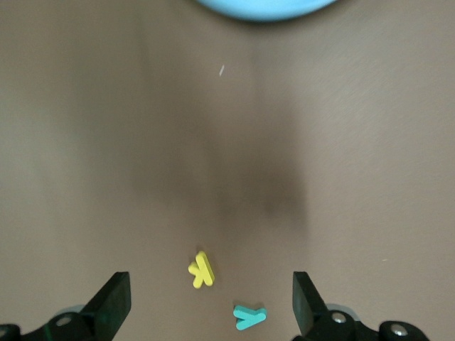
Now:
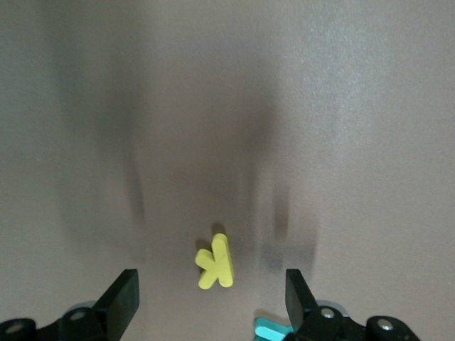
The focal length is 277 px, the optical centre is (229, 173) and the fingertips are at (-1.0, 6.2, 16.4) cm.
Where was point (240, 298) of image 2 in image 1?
[220, 292]
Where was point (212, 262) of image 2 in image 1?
[197, 270]
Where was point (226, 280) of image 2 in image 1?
[208, 281]
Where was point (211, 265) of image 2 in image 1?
[197, 272]
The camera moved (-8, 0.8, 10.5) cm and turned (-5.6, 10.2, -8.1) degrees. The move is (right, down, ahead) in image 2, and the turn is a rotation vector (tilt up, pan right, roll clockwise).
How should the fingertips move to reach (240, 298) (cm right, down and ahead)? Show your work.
In image 1: (220, 292)
Lens distortion: small
With the camera's turn undone = (220, 292) rotated by (5.6, -10.2, 8.1) degrees = (156, 258)
Parallax in x = 156 - 240 = -84 px
Pixels from centre = 156 - 229 = -73 px
Depth = (focal length * move right - pixels from centre * move ahead) / parallax = (277 * (-8) - (-73) * 10.5) / (-84) = (-2216 - (-766.5)) / (-84) = -1449.5 / (-84) = 17.3 cm
Right of the camera = (x - centre x) * depth / focal length = (240 - 229) * 17.3 / 277 = 0.7 cm
Down from the camera = (y - centre y) * depth / focal length = (298 - 173) * 17.3 / 277 = 7.8 cm
From the fingertips = (right, down, depth) - fingertips = (0.7, 7.8, 17.3) - (-1.0, 6.2, 16.4) = (1.7, 1.6, 0.9) cm
If I closed now, would that point be between the fingertips? maybe
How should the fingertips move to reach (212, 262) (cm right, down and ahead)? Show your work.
In image 1: (197, 270)
Lens distortion: small
With the camera's turn undone = (197, 270) rotated by (5.6, -10.2, 8.1) degrees = (135, 235)
Parallax in x = 135 - 212 = -77 px
Pixels from centre = 135 - 229 = -94 px
Depth = (focal length * move right - pixels from centre * move ahead) / parallax = (277 * (-8) - (-94) * 10.5) / (-77) = (-2216 - (-987)) / (-77) = -1229 / (-77) = 16.0 cm
Right of the camera = (x - centre x) * depth / focal length = (212 - 229) * 16.0 / 277 = -1.0 cm
Down from the camera = (y - centre y) * depth / focal length = (262 - 173) * 16.0 / 277 = 5.1 cm
From the fingertips = (right, down, depth) - fingertips = (-1.0, 5.1, 16.0) - (-1.0, 6.2, 16.4) = (0.0, -1.1, -0.4) cm
If I closed now, would that point be between the fingertips? maybe
